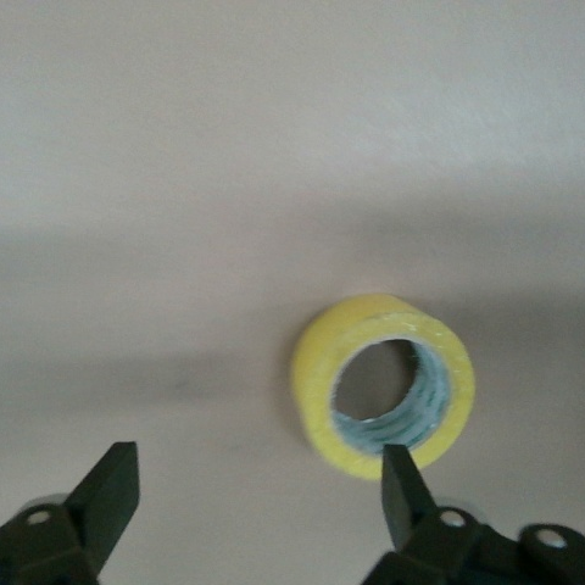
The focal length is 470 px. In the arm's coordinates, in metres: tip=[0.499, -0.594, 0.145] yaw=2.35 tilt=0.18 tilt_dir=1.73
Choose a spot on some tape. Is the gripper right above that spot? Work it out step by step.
Tape: at (427, 421)
Where the gripper would land: (238, 348)
Error right in the picture ~ 0.119 m
Error up in the picture ~ -0.047 m
Picture right, in the arm's axes = (cos(yaw), sin(yaw)) = (cos(2.35), sin(2.35)) = (-0.703, 0.711)
Picture up, in the arm's axes = (-sin(yaw), cos(yaw)) = (-0.711, -0.703)
Move = error right * picture right + error up * picture up = 0.119 * (-0.703, 0.711) + (-0.047) * (-0.711, -0.703) = (-0.050, 0.118) m
Target = tip + move = (0.499, -0.594) + (-0.050, 0.118) = (0.449, -0.476) m
Distance to move = sqrt((-0.050)**2 + 0.118**2) = 0.128 m
Lined up (within 0.02 m)? 0.128 >= 0.02, so no
